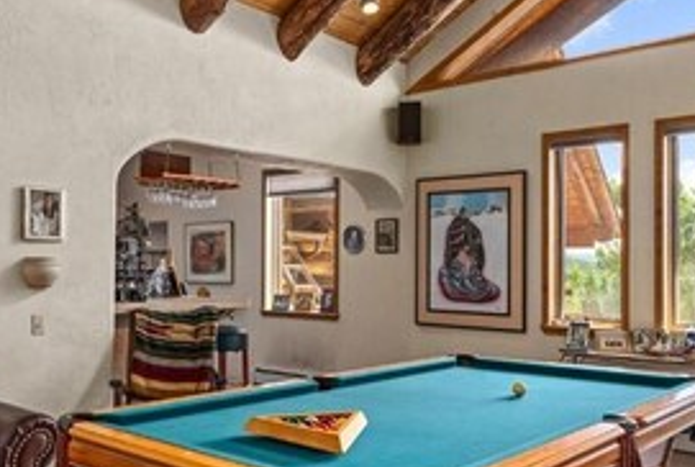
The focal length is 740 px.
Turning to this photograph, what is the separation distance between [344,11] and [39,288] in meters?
3.32

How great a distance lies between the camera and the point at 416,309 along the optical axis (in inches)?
271

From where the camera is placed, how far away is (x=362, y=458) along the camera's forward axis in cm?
198

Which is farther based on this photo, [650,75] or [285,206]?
[285,206]

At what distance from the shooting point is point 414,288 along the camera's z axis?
692 cm

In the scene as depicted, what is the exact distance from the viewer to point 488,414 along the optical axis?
260 centimetres

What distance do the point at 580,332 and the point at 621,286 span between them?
629mm

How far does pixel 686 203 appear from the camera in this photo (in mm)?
5649

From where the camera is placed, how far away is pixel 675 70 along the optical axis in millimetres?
5594

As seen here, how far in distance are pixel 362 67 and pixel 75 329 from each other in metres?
3.37

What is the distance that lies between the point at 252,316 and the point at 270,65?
353 centimetres

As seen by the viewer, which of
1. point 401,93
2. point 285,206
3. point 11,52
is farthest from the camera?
point 285,206

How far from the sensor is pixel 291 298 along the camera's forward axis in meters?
8.27

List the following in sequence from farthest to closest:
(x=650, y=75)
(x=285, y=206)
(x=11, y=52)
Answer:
1. (x=285, y=206)
2. (x=650, y=75)
3. (x=11, y=52)

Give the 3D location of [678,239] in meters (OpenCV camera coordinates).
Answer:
(2.40, 0.05, 5.64)

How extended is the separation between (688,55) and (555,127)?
3.45ft

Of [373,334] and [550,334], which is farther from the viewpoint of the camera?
[373,334]

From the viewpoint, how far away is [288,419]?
213 centimetres

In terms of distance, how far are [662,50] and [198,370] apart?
13.3 feet

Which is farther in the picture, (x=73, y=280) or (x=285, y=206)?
(x=285, y=206)

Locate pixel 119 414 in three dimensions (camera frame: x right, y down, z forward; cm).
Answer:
(-74, 58, 233)

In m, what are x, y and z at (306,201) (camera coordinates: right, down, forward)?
(-0.48, -0.35, 8.19)

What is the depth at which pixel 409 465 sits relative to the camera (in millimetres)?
1908
